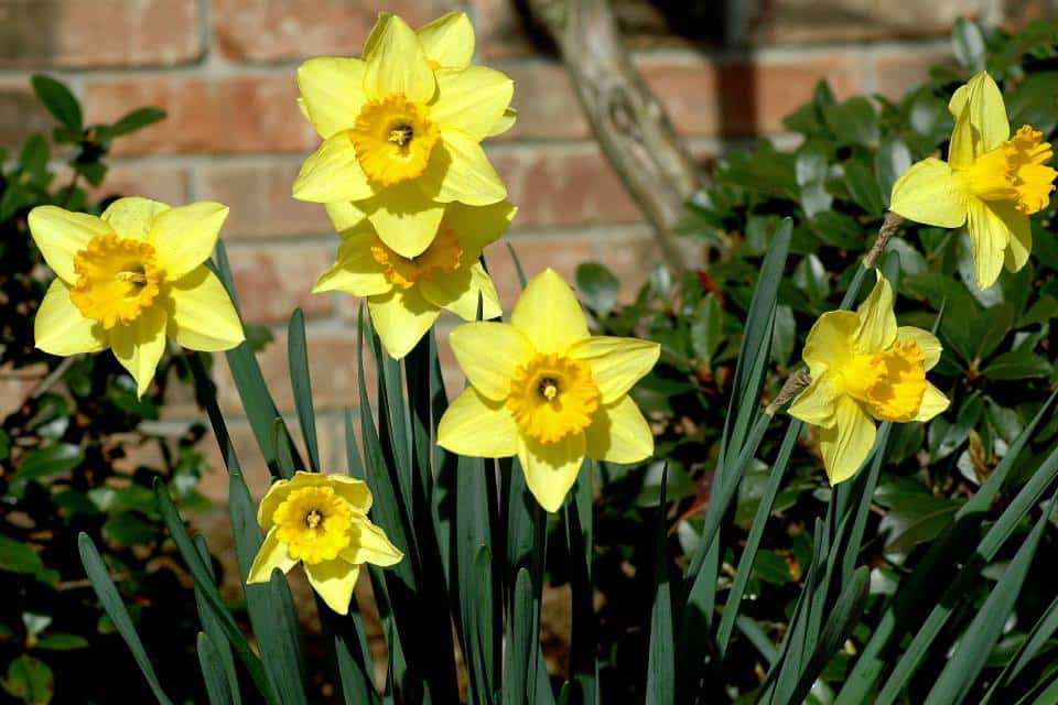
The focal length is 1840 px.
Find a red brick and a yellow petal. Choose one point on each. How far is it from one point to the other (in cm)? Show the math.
Red brick: pixel (206, 114), depth ≈ 158.3 cm
Yellow petal: pixel (976, 120), depth ≈ 76.5 cm
Difference across the image ≈ 47.7 cm
Depth difference = 158.3 - 76.5 = 81.8 cm
Distance = √(difference across the image² + depth difference²) = √(47.7² + 81.8²) = 94.7 cm
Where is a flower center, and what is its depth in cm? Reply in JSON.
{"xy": [115, 280], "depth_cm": 72.8}
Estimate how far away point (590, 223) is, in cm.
164.6
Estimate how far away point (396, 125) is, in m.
0.723
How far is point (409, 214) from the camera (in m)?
0.728
